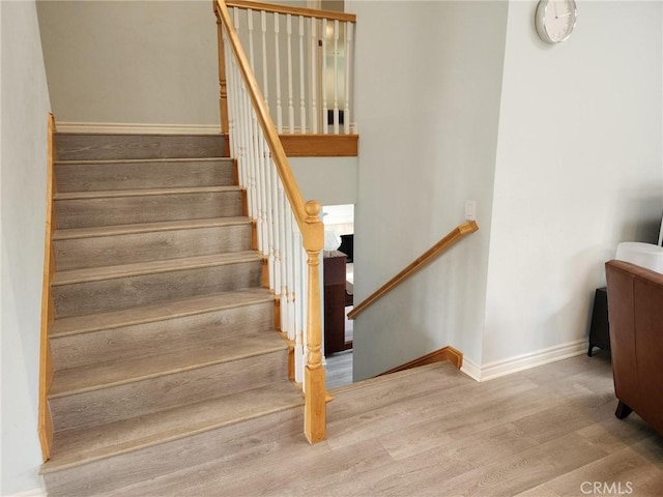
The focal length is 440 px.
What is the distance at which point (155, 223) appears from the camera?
2762mm

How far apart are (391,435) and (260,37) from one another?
3.97 meters

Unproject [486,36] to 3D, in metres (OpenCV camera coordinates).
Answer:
(0.82, -1.12, 2.31)

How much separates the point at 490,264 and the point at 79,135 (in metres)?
2.83

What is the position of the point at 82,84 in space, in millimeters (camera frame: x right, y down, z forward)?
(-2286, -1506, 3998)

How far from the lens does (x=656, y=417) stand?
1.94 m

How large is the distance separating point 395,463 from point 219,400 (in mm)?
873

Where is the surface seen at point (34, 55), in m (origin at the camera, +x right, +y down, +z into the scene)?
(-1.58, -1.03, 2.33)

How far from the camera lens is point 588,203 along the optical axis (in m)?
2.75

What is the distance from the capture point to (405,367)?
334cm

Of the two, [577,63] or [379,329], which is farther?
[379,329]

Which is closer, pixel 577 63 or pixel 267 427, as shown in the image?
pixel 267 427

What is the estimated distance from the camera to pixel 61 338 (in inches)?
79.4

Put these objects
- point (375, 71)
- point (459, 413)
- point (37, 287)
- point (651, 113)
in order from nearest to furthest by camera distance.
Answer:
point (37, 287), point (459, 413), point (651, 113), point (375, 71)

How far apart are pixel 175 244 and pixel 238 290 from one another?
48cm

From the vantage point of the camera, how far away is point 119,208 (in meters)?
2.70

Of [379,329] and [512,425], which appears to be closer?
[512,425]

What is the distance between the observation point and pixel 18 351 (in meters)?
1.56

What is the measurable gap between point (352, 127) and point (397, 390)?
2274 millimetres

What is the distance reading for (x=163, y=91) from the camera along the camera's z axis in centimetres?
428

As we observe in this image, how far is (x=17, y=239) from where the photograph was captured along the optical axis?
5.40 feet

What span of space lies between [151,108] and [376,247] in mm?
2607

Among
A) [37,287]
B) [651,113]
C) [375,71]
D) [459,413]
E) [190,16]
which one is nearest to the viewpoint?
[37,287]
